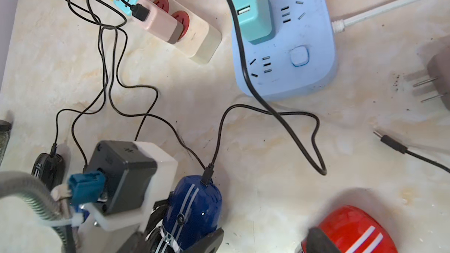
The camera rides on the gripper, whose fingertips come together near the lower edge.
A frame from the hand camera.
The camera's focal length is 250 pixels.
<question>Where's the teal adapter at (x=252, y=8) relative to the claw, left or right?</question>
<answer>Right</answer>
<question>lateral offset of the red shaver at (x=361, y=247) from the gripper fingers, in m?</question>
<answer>Right by 0.097 m</answer>
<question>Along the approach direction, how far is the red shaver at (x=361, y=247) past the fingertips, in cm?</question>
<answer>5.7 cm</answer>
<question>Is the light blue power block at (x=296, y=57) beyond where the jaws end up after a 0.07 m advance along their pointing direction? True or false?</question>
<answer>True</answer>
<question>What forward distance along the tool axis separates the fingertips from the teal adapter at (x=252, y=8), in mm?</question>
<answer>160 mm</answer>
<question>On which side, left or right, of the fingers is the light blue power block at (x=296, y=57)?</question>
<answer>Right</answer>
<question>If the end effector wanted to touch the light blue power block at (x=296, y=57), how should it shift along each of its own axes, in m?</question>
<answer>Right by 0.062 m / up by 0.020 m / forward by 0.160 m</answer>
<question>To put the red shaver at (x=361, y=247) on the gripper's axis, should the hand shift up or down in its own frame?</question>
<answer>Down</answer>
